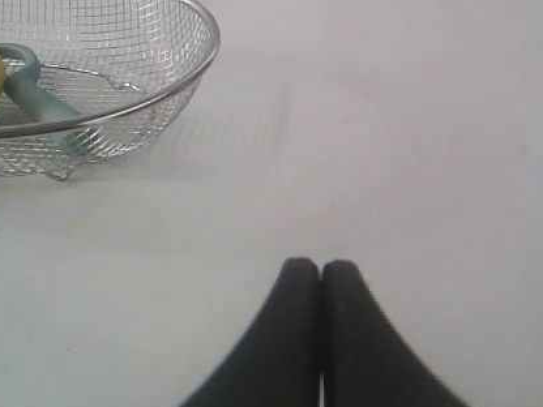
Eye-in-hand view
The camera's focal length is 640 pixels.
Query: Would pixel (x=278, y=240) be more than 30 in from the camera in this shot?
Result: No.
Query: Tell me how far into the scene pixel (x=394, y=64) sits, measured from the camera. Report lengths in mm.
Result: I'd estimate 496 mm.
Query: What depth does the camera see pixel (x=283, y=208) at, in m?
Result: Somewhere near 0.373 m.
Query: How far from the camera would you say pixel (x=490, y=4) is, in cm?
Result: I'd estimate 57.7 cm.
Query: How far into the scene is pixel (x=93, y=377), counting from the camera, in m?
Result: Roughly 0.295 m.
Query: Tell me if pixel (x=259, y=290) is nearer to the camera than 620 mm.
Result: Yes.
